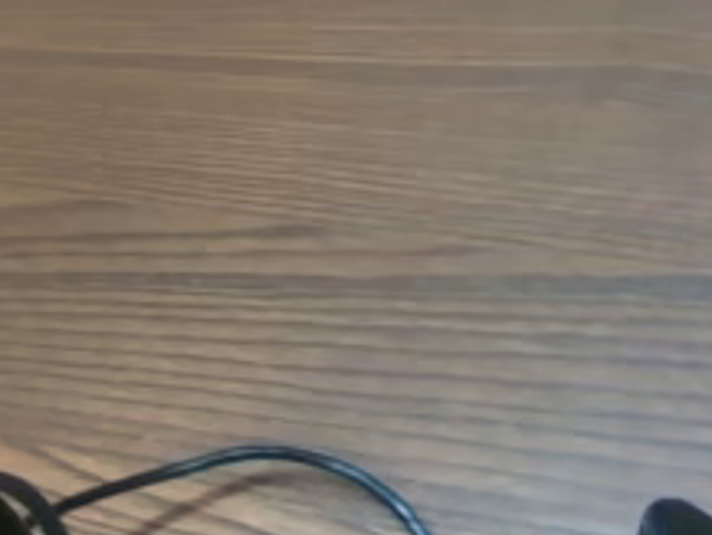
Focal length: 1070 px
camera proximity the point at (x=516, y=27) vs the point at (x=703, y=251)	point at (x=703, y=251)
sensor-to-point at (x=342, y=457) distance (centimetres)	39.9
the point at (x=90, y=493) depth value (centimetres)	40.8
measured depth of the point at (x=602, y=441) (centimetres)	38.7
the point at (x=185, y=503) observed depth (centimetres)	40.0
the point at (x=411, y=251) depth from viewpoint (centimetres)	44.4
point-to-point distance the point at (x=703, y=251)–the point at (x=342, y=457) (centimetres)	15.5
